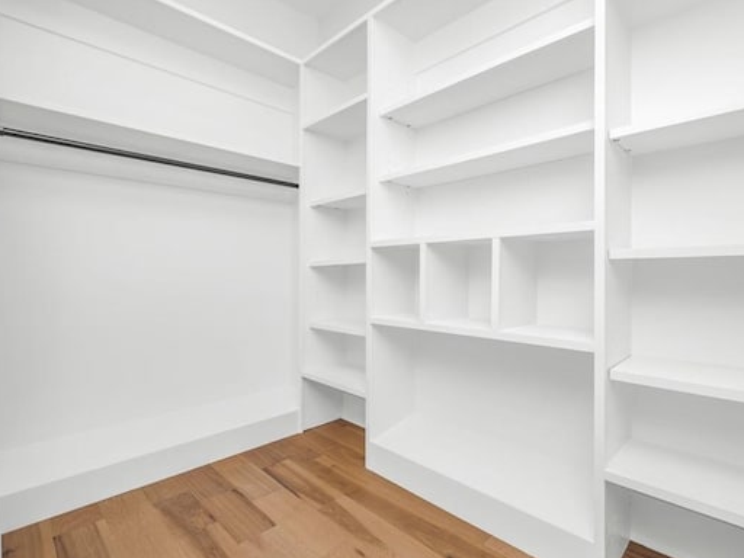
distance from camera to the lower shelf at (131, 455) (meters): 1.9
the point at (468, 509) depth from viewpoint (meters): 1.7
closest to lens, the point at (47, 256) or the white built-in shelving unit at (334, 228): point at (47, 256)
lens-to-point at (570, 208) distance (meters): 1.8
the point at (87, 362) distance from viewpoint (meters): 2.1
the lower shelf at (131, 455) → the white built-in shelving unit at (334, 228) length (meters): 1.5
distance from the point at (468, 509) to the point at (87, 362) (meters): 1.8
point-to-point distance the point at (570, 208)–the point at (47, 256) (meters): 2.2
